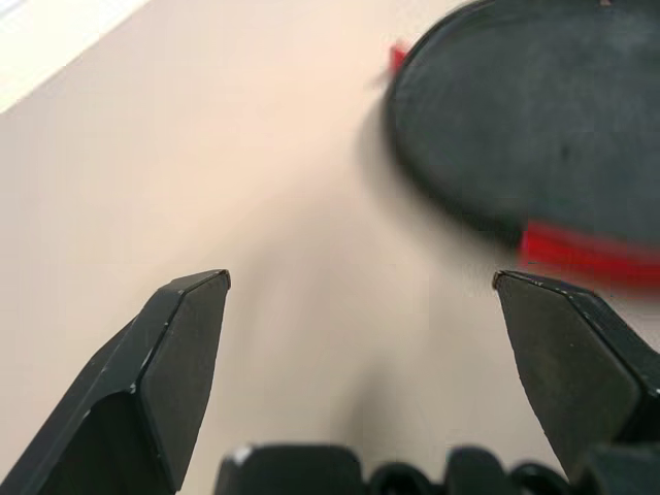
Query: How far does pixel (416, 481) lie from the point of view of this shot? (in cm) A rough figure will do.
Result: approx. 6 centimetres
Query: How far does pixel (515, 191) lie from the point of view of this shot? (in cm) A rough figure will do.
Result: approx. 17 centimetres
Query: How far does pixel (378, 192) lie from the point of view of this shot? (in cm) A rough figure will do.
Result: approx. 19 centimetres
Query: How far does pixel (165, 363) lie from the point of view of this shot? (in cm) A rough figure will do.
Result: approx. 6 centimetres
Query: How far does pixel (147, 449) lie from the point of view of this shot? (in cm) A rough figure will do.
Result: approx. 6 centimetres
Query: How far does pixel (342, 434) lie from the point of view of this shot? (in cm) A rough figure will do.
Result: approx. 13 centimetres
